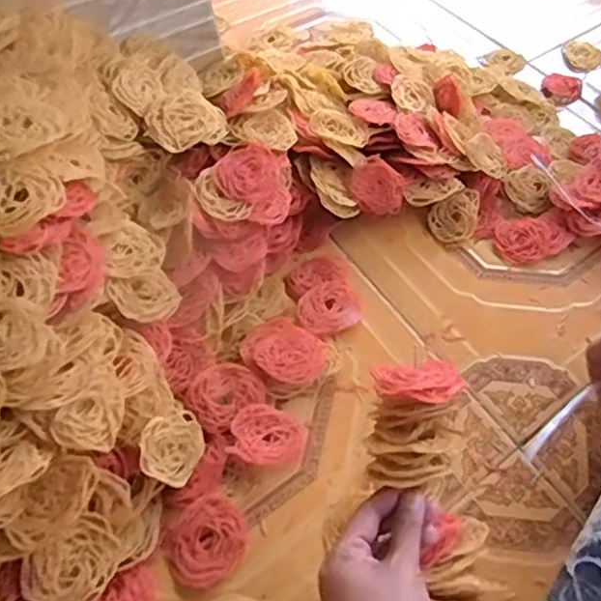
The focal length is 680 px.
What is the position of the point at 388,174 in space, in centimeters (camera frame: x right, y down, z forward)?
(9.7, -13.9, 73.1)

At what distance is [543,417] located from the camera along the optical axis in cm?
61.5

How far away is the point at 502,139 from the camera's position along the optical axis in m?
0.778

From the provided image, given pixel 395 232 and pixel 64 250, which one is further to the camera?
pixel 395 232

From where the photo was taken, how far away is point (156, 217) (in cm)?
66.6

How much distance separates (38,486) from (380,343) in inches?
11.66

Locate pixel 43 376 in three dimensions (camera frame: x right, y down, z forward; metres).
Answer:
(-0.171, 0.045, 0.538)

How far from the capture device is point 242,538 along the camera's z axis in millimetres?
608

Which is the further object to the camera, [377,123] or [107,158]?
[377,123]

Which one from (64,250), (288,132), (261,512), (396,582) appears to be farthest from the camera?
(288,132)

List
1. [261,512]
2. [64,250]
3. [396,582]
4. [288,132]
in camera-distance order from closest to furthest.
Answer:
[396,582] → [64,250] → [261,512] → [288,132]

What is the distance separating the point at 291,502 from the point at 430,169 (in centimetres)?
36.8

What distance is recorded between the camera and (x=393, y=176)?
28.81 inches

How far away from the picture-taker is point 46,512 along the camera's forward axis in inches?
21.82

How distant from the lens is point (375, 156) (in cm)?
73.3

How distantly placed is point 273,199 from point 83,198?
0.205 meters

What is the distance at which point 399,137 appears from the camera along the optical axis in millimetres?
741

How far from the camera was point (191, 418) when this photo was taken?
0.638m

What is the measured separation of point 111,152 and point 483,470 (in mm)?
423

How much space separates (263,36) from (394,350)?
57.5 cm

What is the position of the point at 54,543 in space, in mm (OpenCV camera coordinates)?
(-168, 166, 585)

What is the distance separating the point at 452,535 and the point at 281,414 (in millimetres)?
184
